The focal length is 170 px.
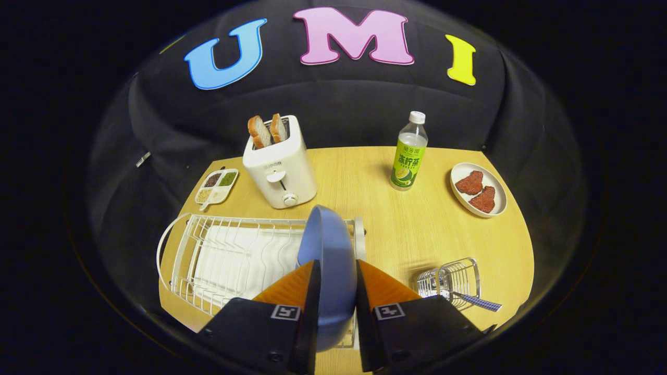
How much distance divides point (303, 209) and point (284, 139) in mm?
182

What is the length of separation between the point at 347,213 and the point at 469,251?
0.971 feet

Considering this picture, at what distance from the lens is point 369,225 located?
0.34 metres

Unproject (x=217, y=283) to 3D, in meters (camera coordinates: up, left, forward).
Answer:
(-0.222, 0.263, 0.248)

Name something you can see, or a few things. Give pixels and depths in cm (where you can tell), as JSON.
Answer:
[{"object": "small wire basket", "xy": [453, 281]}, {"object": "small divided dish", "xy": [216, 186], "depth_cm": 44.1}, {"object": "green-labelled bottle", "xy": [409, 154], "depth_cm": 30.2}, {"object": "blue plate", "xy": [325, 250]}, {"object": "white toaster", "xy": [281, 166], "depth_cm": 28.1}, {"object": "wooden table", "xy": [406, 229], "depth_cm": 32.7}]

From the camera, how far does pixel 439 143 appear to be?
1.942 ft

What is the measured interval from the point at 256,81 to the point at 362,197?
500 millimetres

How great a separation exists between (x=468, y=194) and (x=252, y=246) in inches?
21.31

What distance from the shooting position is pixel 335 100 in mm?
444

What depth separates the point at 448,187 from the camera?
0.39 m

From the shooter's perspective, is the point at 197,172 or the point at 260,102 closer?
the point at 260,102

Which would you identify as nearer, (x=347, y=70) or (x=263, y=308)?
(x=263, y=308)

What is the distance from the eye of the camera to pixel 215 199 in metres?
0.41

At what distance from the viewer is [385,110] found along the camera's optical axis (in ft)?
1.56

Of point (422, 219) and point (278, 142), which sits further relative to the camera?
point (422, 219)

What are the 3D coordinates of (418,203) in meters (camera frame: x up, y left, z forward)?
(-0.023, -0.186, 0.368)

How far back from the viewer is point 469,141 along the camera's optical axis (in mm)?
587

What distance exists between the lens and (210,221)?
0.35m
